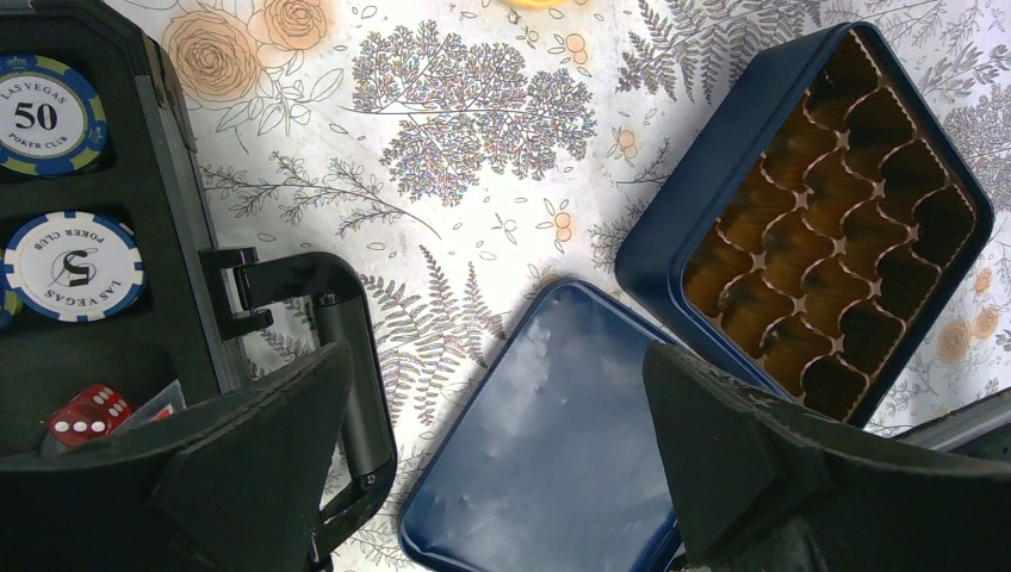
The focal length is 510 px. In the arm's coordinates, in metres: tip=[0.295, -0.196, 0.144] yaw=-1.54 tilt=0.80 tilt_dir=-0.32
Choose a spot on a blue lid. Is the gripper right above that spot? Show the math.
Blue lid: pixel (541, 497)
Going straight down, the gripper lands at: (419, 295)
Offset right in the picture ≈ 0.074 m
Offset up in the picture ≈ -0.131 m
Picture right, in the arm's axes = (cos(yaw), sin(yaw)) = (cos(-1.54), sin(-1.54)) = (0.031, -1.000)
Picture up, in the arm's axes = (-sin(yaw), cos(yaw)) = (1.000, 0.031)
Move = offset right · picture right + offset up · picture up = 0.074 · (0.031, -1.000) + (-0.131) · (1.000, 0.031) = (-0.129, -0.078) m
New position = tip + move = (0.295, -0.196) + (-0.129, -0.078) = (0.166, -0.274) m
Length of the move = √((-0.129)² + (-0.078)²) = 0.151 m
Lined up (within 0.02 m)? 0.151 ≥ 0.02, so no
